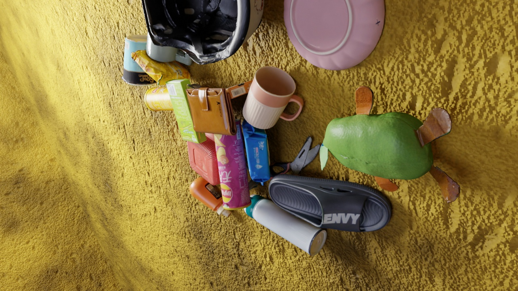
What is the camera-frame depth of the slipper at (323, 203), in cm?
76.2
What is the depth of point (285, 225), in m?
0.88
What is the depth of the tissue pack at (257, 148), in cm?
84.9
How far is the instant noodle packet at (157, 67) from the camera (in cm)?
96.4
